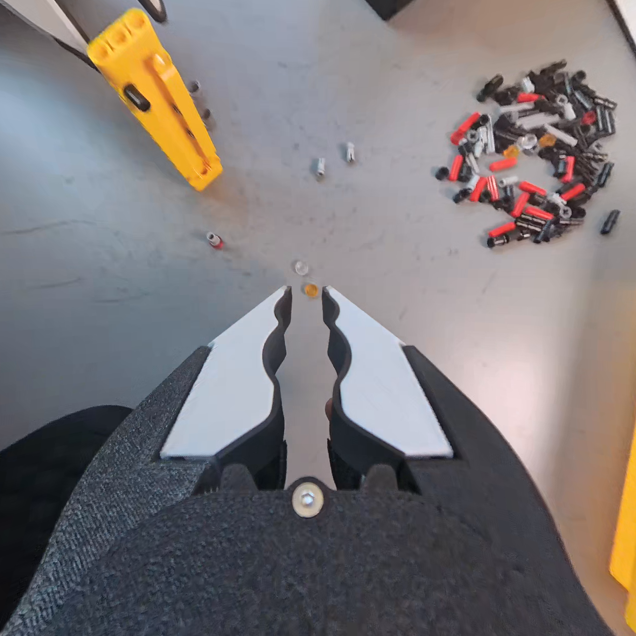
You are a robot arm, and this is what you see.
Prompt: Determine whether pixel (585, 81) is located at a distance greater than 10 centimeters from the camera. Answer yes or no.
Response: yes

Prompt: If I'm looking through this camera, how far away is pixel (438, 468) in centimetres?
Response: 6.1 centimeters

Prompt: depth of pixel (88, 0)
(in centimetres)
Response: 17.9 centimeters

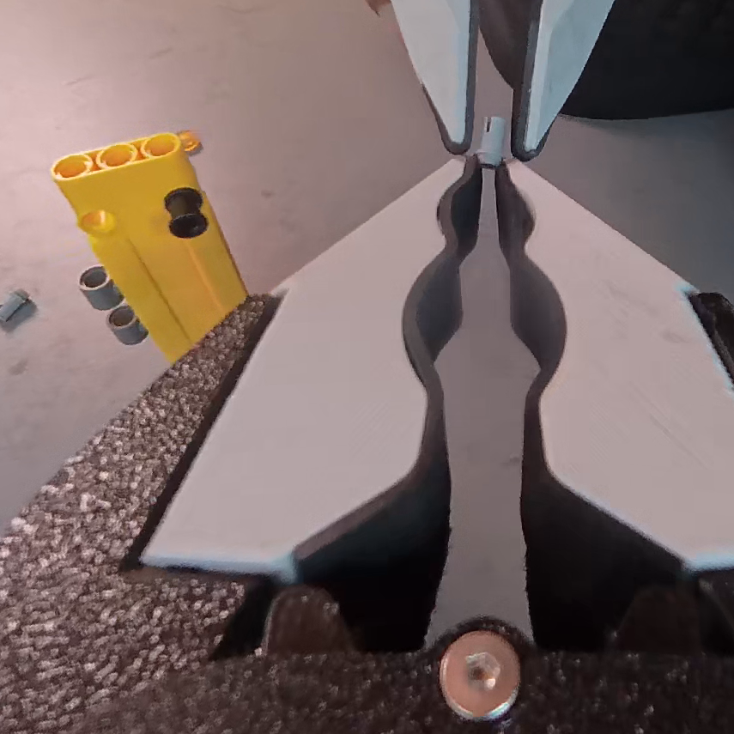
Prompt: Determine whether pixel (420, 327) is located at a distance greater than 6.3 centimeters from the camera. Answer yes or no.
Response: yes

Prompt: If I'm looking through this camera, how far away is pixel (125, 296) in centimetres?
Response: 17.0 centimeters

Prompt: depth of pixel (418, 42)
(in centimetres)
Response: 12.8 centimeters

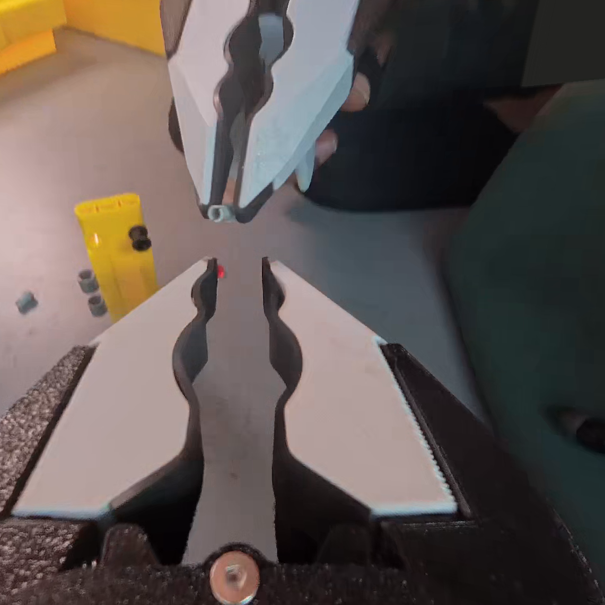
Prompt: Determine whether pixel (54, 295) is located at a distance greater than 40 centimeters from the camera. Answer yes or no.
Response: no

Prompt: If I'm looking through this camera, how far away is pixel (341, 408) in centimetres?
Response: 8.2 centimeters

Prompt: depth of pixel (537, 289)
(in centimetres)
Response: 21.7 centimeters

